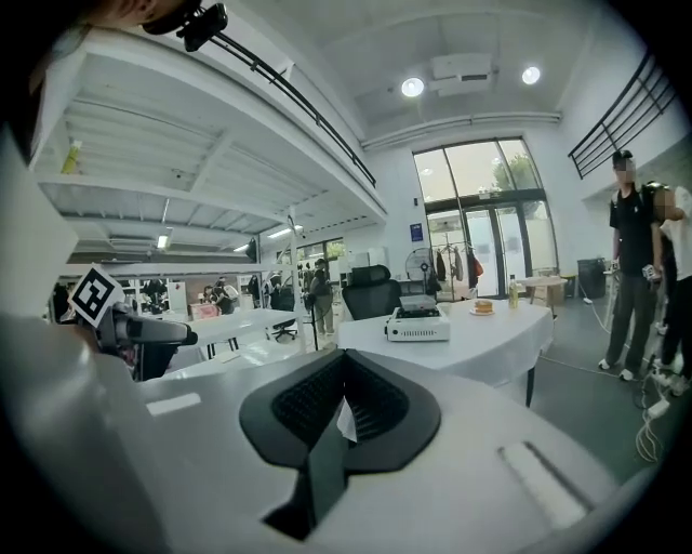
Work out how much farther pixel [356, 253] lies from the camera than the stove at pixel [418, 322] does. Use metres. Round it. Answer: 3.6
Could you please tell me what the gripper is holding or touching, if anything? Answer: The gripper does not appear to be holding anything.
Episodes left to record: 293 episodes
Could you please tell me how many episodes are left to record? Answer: 293 episodes
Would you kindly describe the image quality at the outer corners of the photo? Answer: Dark, with fisheye vignetting
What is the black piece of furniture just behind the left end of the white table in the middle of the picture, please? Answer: An office chair
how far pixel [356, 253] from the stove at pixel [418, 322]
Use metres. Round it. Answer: 3.7
